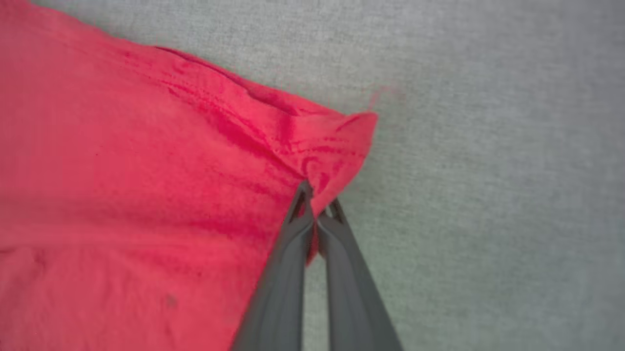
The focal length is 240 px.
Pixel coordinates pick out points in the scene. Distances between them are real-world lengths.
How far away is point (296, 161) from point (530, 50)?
0.498 ft

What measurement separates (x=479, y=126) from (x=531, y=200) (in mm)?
52

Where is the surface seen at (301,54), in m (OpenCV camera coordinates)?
(-0.006, -0.069, 0.137)

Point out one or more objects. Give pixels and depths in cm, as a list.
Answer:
- garment (122, 194): 13.7 cm

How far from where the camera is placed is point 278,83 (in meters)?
0.137

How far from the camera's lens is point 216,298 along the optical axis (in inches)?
5.14

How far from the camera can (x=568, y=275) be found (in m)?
0.129

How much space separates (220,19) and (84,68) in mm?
91

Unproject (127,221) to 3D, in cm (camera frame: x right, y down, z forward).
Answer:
(-10.8, 2.9, 13.6)

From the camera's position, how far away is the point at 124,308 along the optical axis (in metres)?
0.136

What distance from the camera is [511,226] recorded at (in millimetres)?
129

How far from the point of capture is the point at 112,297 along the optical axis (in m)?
0.136

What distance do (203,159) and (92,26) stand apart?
0.377 ft

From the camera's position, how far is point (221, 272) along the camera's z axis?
0.131 meters

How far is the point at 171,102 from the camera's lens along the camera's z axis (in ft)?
0.449
